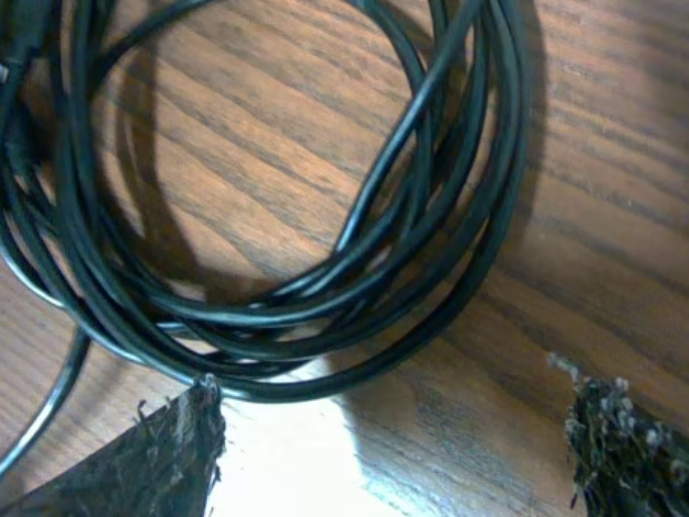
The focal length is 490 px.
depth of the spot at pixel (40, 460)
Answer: around 0.156m
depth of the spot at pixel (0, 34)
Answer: around 0.153m
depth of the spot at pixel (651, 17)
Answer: around 0.117m
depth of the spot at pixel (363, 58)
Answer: around 0.139m
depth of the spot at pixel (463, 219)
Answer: around 0.118m
